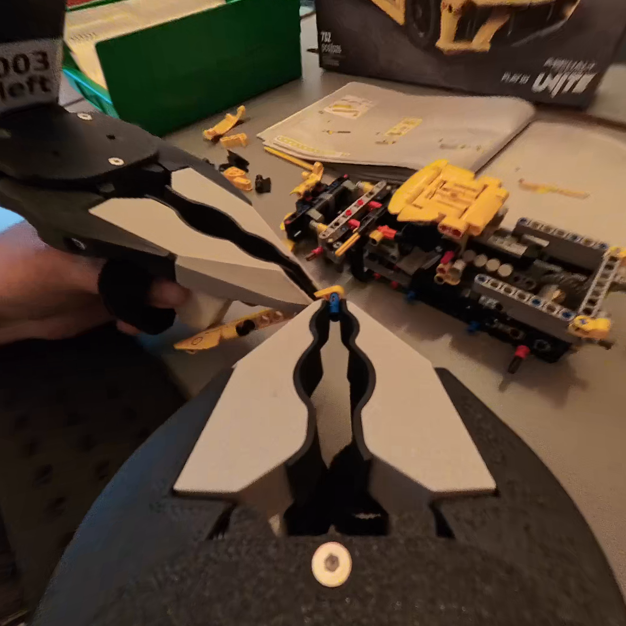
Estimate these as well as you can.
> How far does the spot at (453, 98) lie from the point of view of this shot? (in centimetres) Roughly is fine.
41
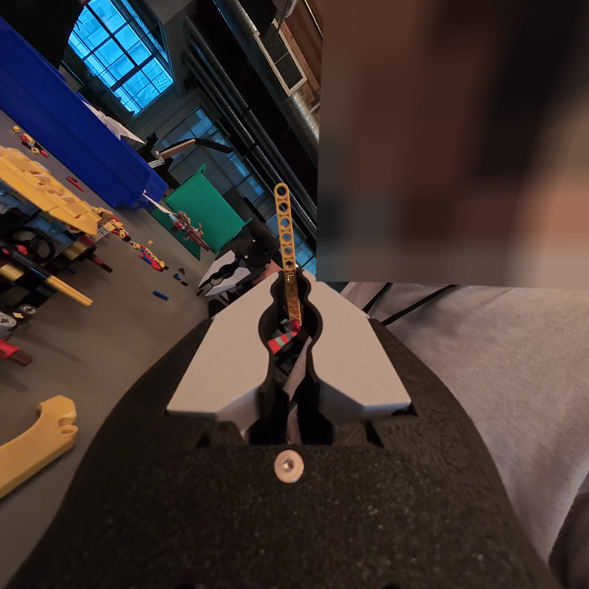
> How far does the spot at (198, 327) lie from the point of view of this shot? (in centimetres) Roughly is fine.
9
